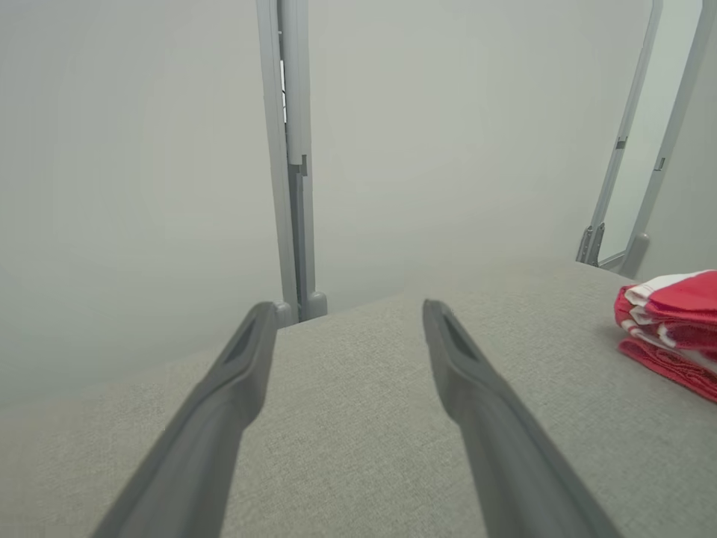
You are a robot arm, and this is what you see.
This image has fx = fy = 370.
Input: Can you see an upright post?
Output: yes
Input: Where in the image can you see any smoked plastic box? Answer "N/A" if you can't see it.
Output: N/A
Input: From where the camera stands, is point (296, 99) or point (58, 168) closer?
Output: point (58, 168)
